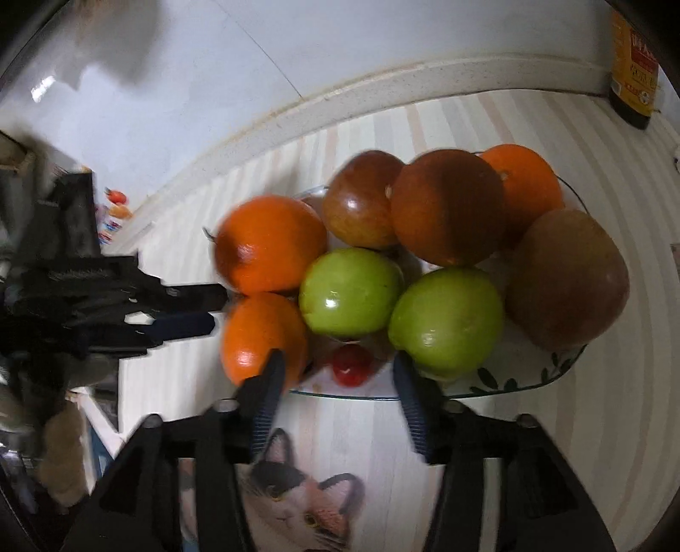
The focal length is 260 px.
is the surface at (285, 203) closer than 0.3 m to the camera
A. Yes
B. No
A
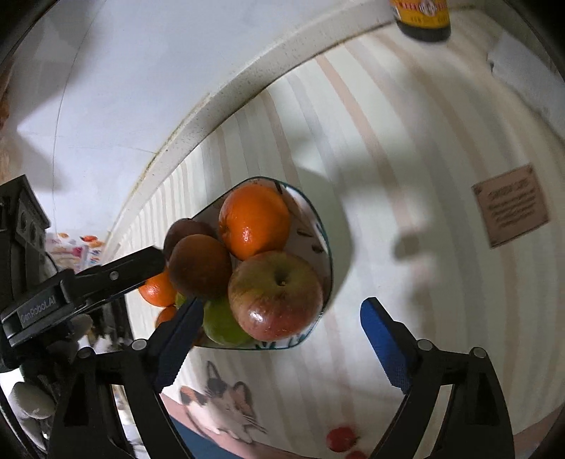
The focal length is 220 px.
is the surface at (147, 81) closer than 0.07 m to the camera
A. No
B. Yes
A
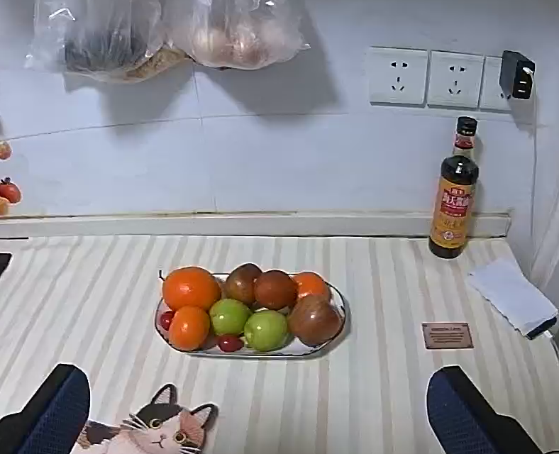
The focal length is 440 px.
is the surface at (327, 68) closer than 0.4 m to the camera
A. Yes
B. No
B
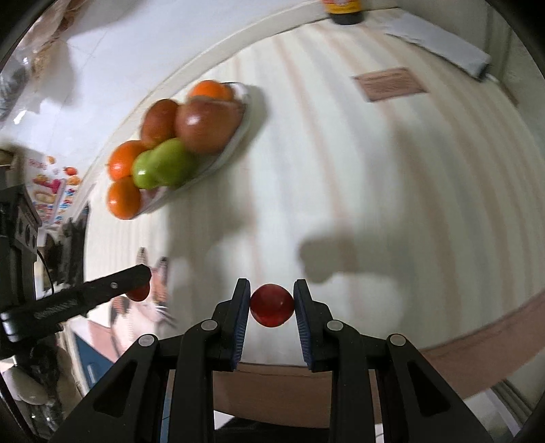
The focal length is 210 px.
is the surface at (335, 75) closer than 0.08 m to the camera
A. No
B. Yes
A
